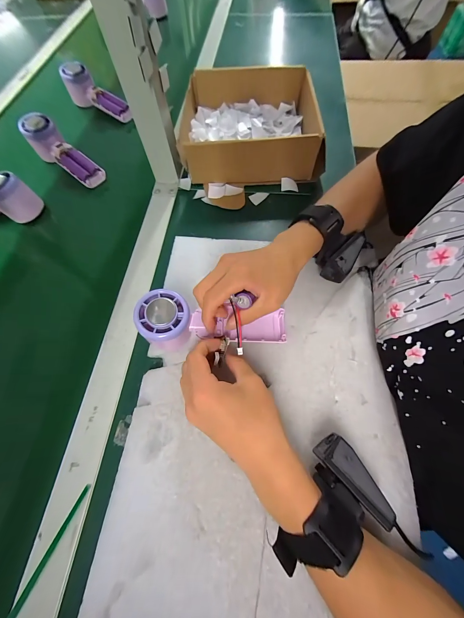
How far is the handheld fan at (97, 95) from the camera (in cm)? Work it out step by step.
Edges: (60, 65), (127, 123)
Actual size ≈ 18.1 cm
Size in pixels = √((127 - 60)² + (123 - 65)²) = 89 px
Focal length ≈ 240 px
Distance from the camera = focal length × actual size / size in pixels = 240 × 18.1 / 89 = 48.8 cm
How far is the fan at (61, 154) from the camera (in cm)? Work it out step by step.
Edges: (22, 116), (97, 187)
Actual size ≈ 18.5 cm
Size in pixels = √((97 - 22)² + (187 - 116)²) = 103 px
Distance from the camera = focal length × actual size / size in pixels = 240 × 18.5 / 103 = 43.1 cm
